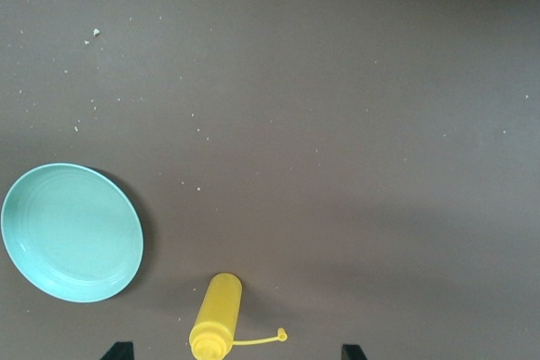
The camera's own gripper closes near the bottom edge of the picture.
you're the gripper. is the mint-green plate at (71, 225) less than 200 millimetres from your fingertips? no
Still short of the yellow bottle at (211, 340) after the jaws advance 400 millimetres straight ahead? no
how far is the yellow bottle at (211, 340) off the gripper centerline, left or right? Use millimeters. 43 millimetres left
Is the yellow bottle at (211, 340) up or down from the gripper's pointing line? down
